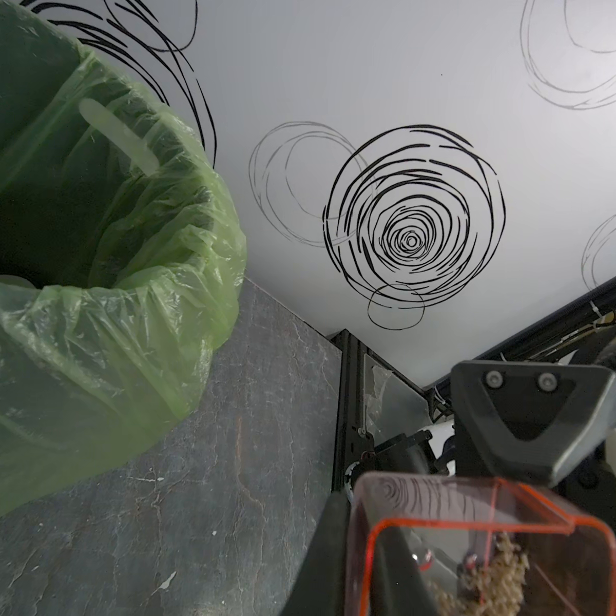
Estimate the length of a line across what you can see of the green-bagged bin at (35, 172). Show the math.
Real span ~ 25.4 cm
Edge pixels: (55, 29), (55, 489)
Span in the image = 489 - 29 = 460 px
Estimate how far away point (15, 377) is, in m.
0.13
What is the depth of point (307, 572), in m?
0.06
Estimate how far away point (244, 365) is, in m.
0.51
